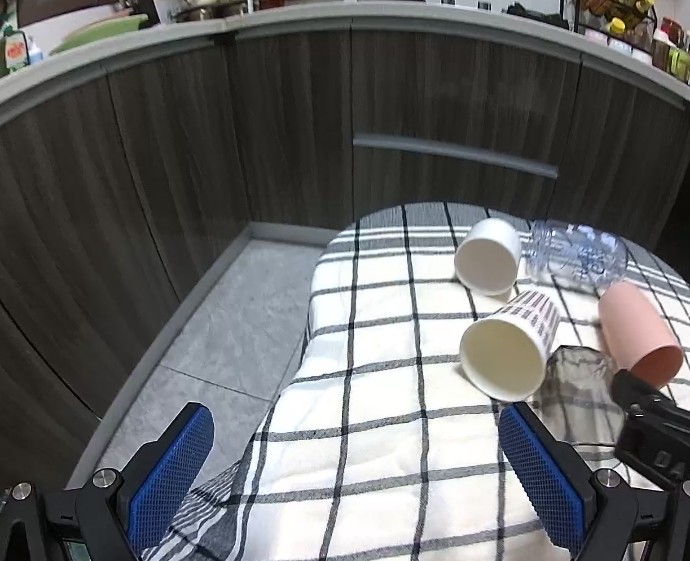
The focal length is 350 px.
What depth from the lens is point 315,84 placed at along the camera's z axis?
0.862 metres

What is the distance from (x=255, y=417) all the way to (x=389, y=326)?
0.600 m

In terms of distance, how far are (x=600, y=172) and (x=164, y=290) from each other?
49.35 inches

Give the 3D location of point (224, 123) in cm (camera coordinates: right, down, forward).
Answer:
(-37.0, -48.7, 94.8)

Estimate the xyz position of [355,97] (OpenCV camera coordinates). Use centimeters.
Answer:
(2.6, -50.4, 86.2)

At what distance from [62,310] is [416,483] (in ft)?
2.263

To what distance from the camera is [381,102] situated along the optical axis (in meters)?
0.853

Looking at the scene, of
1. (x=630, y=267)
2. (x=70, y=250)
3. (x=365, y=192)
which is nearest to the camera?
(x=630, y=267)

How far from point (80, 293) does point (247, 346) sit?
49.4cm

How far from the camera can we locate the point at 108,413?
0.655 meters

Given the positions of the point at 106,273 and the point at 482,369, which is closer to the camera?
the point at 482,369

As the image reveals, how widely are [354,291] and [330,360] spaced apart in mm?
91

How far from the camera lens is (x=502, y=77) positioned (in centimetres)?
70.4

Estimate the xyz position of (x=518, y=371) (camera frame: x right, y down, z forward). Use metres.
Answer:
(0.131, 0.067, 0.232)

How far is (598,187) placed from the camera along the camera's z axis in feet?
2.557

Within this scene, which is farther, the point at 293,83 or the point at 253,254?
the point at 253,254

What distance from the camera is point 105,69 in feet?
1.575

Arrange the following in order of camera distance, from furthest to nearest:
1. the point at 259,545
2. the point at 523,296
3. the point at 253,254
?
1. the point at 253,254
2. the point at 523,296
3. the point at 259,545

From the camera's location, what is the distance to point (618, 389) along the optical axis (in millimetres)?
133

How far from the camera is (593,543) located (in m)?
0.039

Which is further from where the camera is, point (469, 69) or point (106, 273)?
point (469, 69)

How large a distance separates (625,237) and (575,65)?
55.4 centimetres

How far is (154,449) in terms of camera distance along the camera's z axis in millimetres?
74
